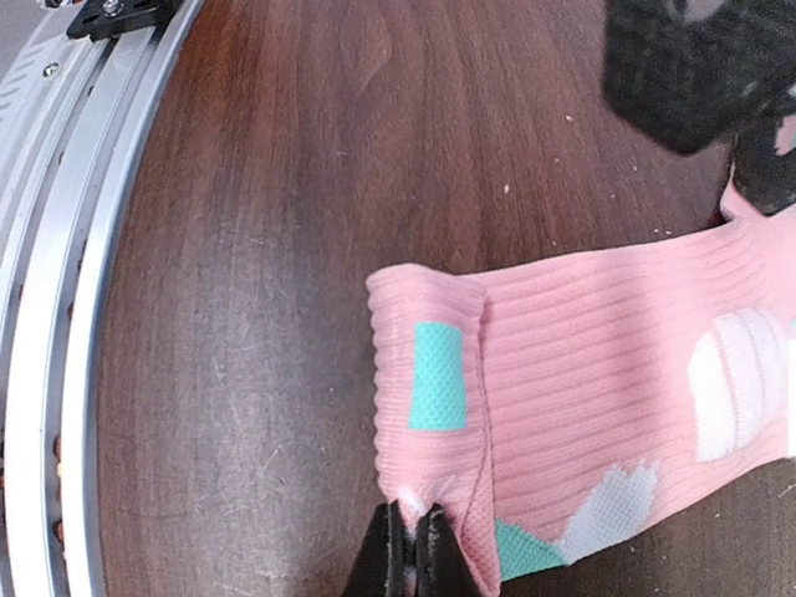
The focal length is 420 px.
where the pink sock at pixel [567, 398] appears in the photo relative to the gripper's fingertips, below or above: Above.
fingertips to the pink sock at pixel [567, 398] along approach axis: 2.4 cm.
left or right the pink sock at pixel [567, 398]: Right.
